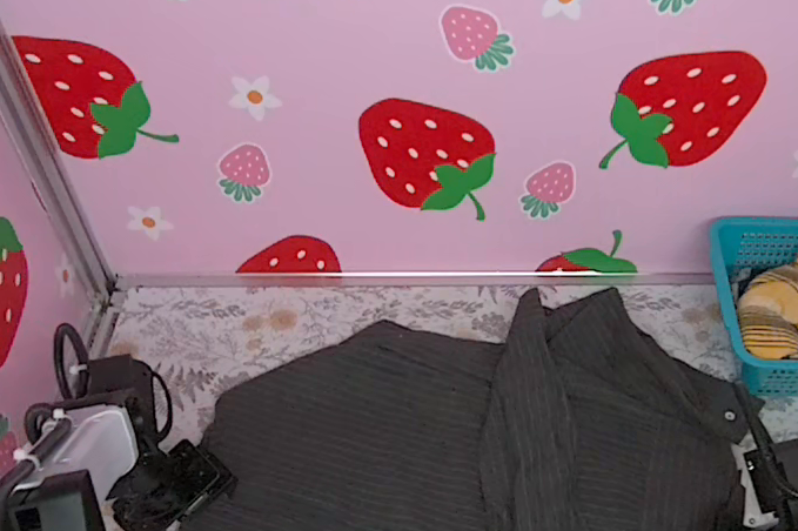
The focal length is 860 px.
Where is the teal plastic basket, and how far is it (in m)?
(741, 243), 1.181 m
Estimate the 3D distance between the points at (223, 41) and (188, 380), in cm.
42.5
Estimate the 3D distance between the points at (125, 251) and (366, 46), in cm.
49.0
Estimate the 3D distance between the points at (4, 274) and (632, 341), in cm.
76.9
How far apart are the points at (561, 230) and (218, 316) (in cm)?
49.3
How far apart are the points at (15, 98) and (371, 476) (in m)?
0.61
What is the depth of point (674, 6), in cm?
96.8
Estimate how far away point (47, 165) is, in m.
1.08
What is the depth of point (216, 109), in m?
1.06
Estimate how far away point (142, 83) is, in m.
1.03
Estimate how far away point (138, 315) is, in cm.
120.0
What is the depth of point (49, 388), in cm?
90.2
